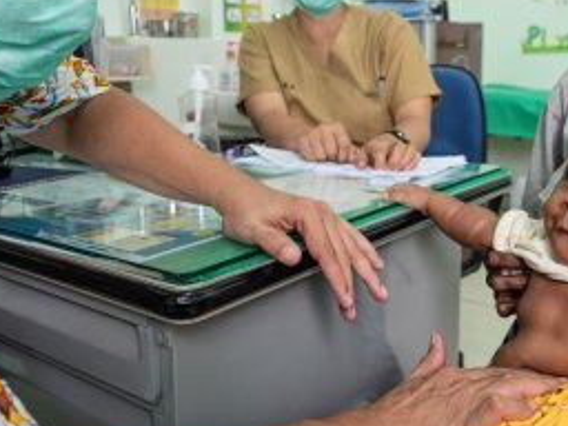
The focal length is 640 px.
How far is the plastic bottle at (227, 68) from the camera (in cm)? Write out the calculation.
Edge pixels: (230, 36), (228, 91)
Real span ≈ 24.4 cm
Span in pixels = √((230 − 228)² + (91 − 36)²) = 55 px
Depth = focal length × real span / span in pixels = 640 × 24.4 / 55 = 283.9 cm
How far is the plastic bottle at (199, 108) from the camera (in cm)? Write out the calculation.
Edge pixels: (204, 64), (208, 149)
Real span ≈ 31.7 cm
Span in pixels = √((208 − 204)² + (149 − 64)²) = 85 px
Depth = focal length × real span / span in pixels = 640 × 31.7 / 85 = 238.7 cm
